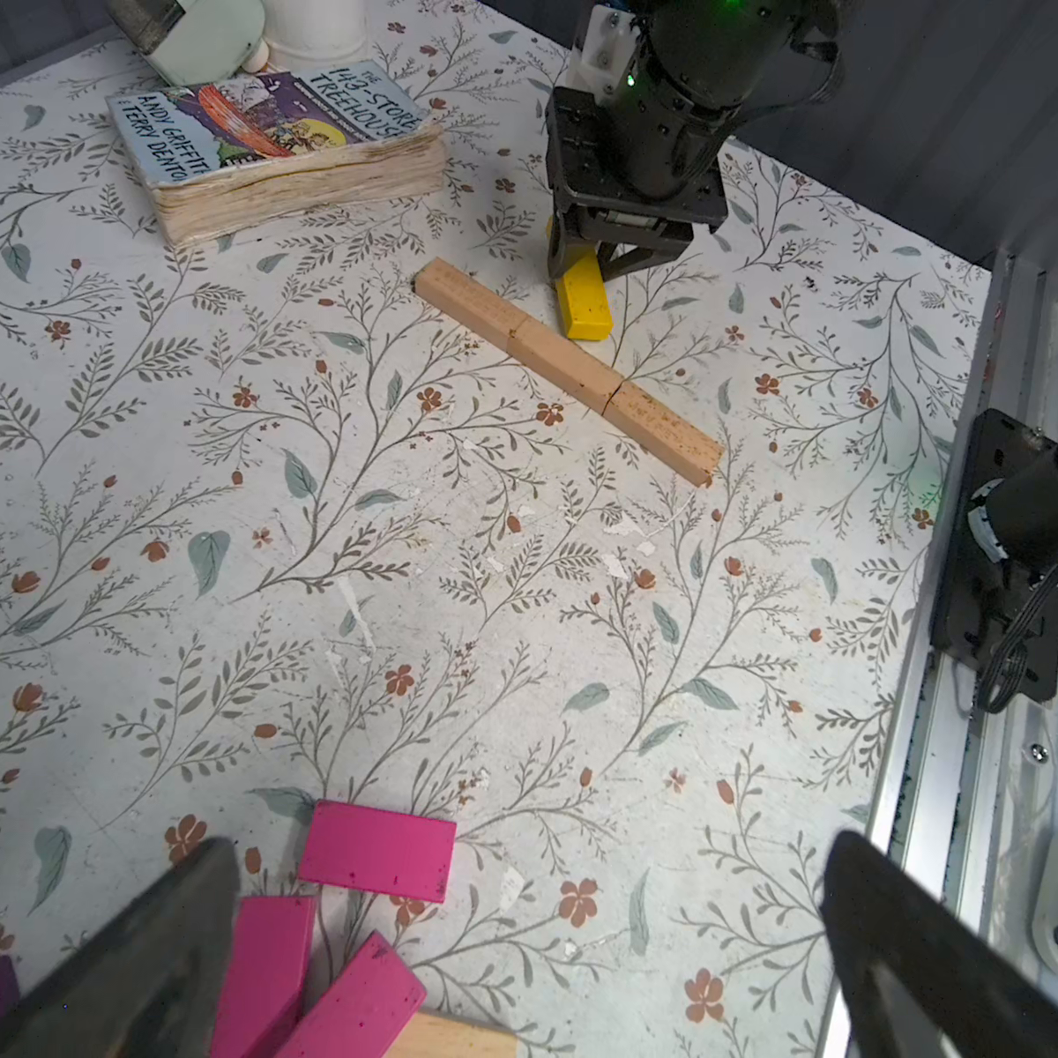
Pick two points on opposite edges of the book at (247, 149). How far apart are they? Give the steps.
Actual size ≈ 19.4 cm
Endpoints: (139, 174), (424, 111)
Size in pixels = √((424 − 139)² + (174 − 111)²) = 292 px
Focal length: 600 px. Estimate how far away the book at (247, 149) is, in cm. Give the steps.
Distance = focal length × actual size / size in pixels = 600 × 19.4 / 292 = 39.9 cm
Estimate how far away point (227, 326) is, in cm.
36.2
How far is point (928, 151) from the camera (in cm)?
51.5
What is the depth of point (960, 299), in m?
0.497
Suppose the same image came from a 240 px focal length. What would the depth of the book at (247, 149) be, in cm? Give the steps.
Distance = focal length × actual size / size in pixels = 240 × 19.4 / 292 = 15.9 cm
